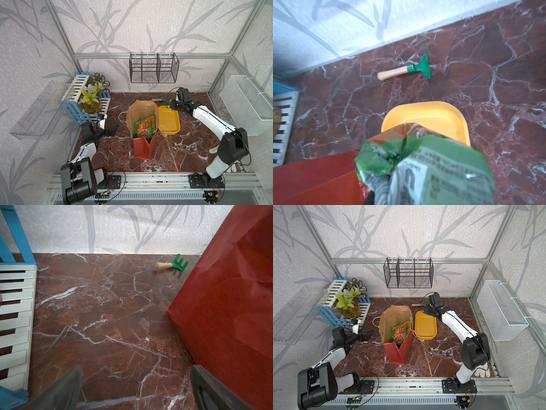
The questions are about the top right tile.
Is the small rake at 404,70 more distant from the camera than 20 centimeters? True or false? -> true
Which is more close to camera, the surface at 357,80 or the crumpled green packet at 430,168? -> crumpled green packet at 430,168
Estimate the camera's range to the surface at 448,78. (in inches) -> 11.6
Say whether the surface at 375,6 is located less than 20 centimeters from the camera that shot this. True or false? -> false
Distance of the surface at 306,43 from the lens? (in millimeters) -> 396
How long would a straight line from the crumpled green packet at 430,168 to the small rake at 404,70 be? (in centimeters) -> 28.3
